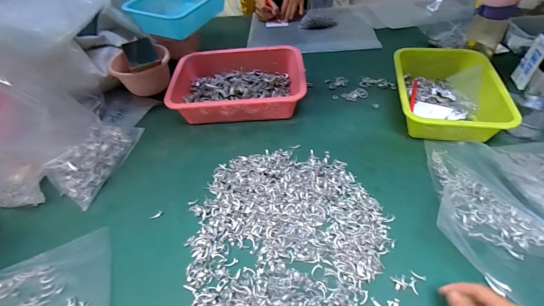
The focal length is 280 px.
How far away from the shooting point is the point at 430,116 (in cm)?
57.5

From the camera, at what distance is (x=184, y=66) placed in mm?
680

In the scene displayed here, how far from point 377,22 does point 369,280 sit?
83.6cm

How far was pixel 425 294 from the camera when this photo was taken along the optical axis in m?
0.377

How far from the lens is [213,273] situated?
42.0cm

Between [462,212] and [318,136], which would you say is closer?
[462,212]

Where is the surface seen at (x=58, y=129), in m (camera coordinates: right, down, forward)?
(-0.416, -0.045, 0.547)

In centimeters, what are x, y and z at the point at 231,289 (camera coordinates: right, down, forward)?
(-5.7, 19.5, 40.1)

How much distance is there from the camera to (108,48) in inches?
29.13

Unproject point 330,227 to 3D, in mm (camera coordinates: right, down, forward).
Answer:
(94, 119, 451)

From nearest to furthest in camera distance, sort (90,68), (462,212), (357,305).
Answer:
(357,305) < (462,212) < (90,68)

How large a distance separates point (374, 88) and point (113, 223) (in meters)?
0.640

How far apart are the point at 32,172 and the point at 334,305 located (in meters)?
0.611

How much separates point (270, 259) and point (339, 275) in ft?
0.333

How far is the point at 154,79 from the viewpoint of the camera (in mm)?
744

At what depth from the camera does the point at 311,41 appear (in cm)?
89.7

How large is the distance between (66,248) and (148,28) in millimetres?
583

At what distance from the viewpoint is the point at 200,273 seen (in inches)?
16.45

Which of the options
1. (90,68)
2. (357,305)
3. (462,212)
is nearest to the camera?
(357,305)

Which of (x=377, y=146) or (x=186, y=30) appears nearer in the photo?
(x=377, y=146)

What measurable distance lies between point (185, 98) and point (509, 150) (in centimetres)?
66.6

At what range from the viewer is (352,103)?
66.9cm

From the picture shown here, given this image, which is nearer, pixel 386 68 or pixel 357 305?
pixel 357 305
